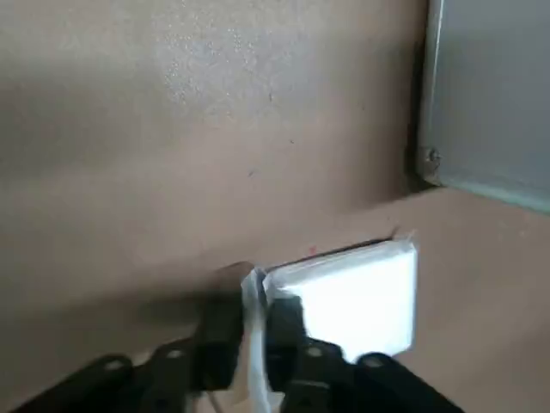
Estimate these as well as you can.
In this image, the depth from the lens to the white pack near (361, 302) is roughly 20 centimetres.
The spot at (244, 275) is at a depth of 17 centimetres.
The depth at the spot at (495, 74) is 15 centimetres.
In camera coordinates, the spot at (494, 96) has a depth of 15 centimetres.
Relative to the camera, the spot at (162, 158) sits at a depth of 14 centimetres.
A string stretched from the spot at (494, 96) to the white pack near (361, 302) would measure 13 centimetres.
